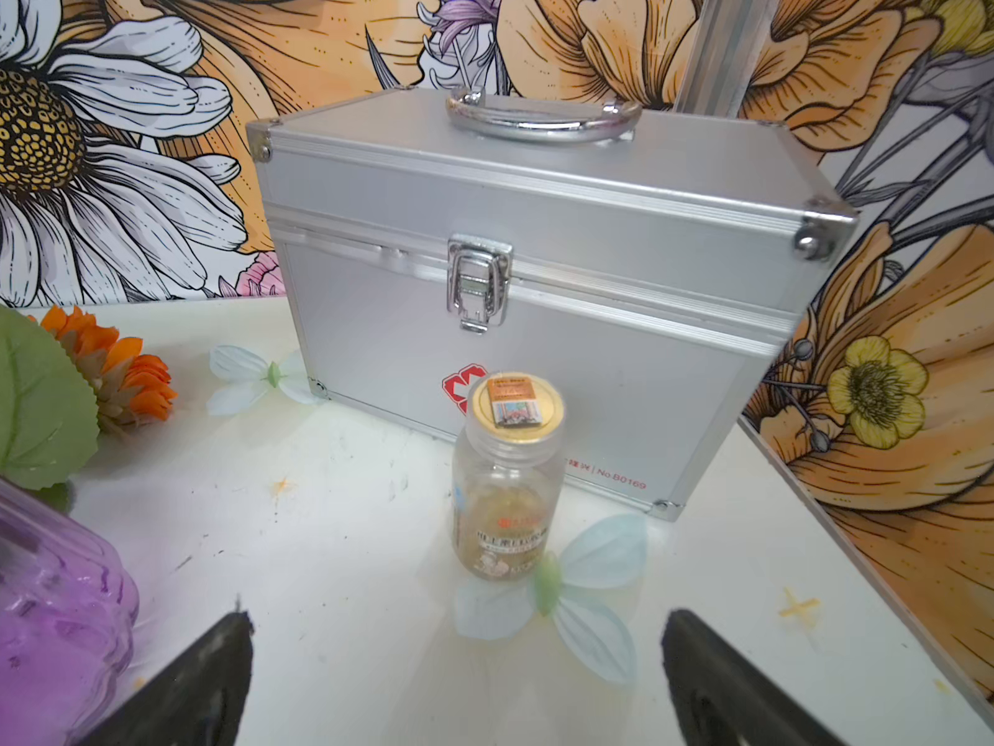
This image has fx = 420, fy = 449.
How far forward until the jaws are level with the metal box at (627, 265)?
About 109 mm

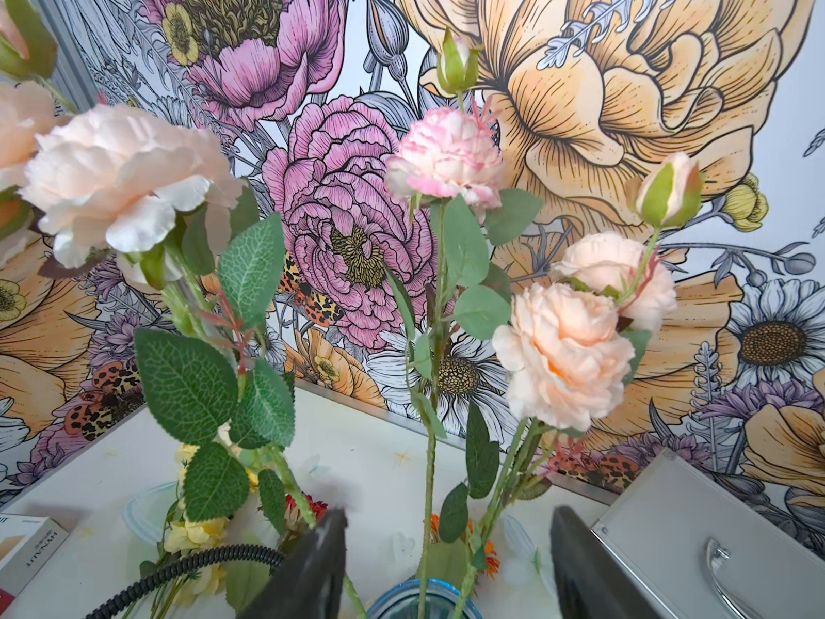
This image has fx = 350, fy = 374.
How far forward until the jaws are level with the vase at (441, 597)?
About 84 mm

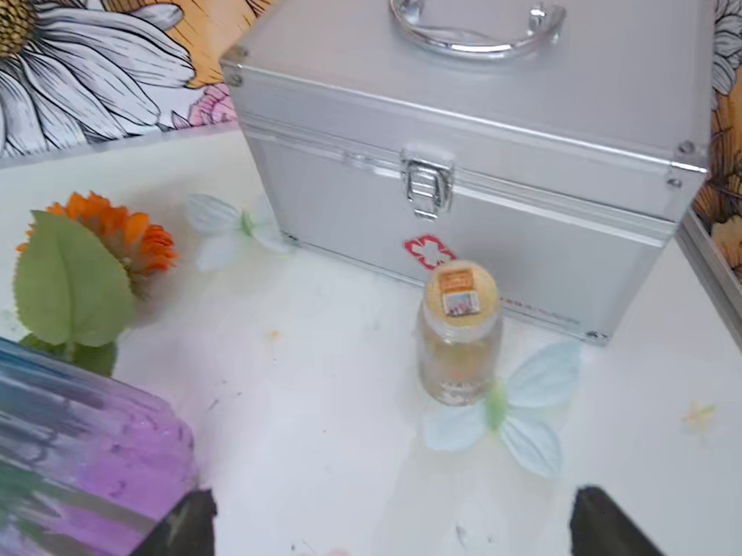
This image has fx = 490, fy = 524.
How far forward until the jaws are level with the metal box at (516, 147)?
About 173 mm

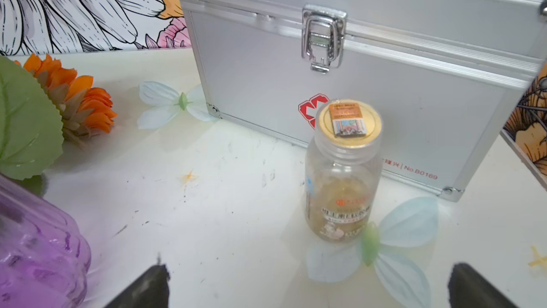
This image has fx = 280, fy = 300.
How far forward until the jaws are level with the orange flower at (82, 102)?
About 164 mm

